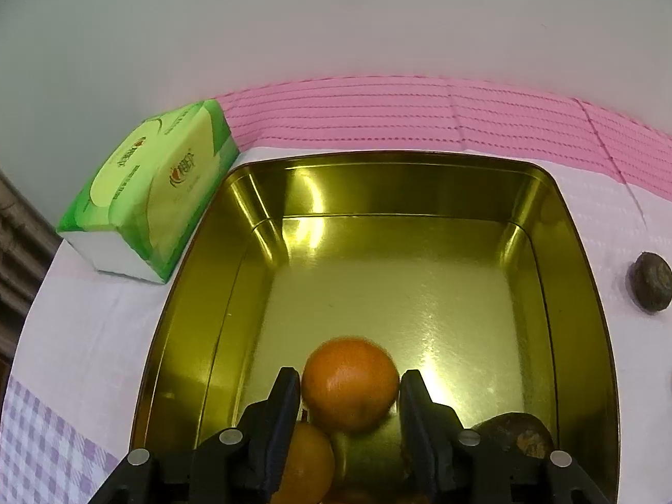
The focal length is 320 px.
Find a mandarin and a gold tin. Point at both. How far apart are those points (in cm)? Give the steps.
Mandarin: at (350, 383), depth: about 10.1 cm
Gold tin: at (578, 265), depth: about 10.9 cm
Offset in the image plane: about 10.6 cm
Depth offset = 10.9 - 10.1 = 0.8 cm
Total distance = sqrt(offset in the image plane^2 + depth offset^2) = sqrt(10.6^2 + 0.8^2) = 10.6 cm
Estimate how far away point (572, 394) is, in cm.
10.8
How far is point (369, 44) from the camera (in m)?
0.26
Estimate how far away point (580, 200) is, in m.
0.18
